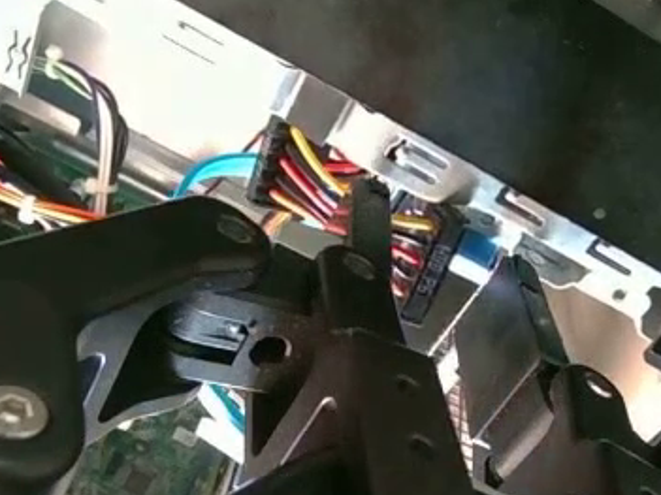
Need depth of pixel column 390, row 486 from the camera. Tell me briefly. From the viewpoint of this photo, pixel column 390, row 486 is 0.074 m away.
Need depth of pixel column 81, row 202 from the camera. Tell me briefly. From the viewpoint of this photo, pixel column 81, row 202 is 0.268 m away.
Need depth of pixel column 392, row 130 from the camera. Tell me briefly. From the viewpoint of this photo, pixel column 392, row 130 is 0.148 m away.
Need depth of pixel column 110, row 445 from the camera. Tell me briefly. From the viewpoint of this photo, pixel column 110, row 445 is 0.443 m away.
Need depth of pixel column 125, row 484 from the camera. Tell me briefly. From the viewpoint of this photo, pixel column 125, row 484 is 0.461 m away.
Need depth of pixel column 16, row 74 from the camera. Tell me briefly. From the viewpoint of this photo, pixel column 16, row 74 is 0.281 m away.
